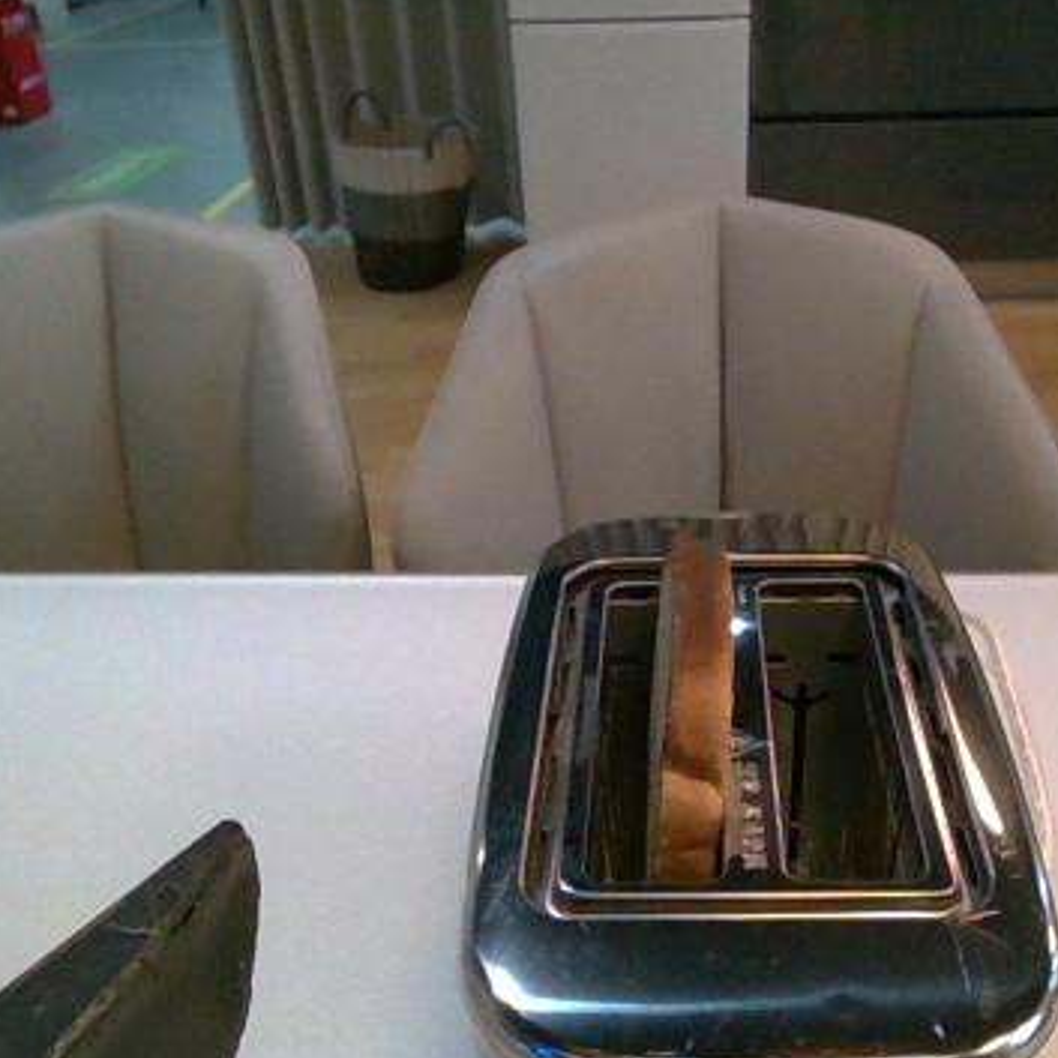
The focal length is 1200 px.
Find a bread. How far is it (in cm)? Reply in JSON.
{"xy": [690, 741], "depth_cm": 32.5}
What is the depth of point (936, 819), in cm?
32.2
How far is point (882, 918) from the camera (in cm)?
28.8
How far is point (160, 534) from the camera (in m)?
0.992
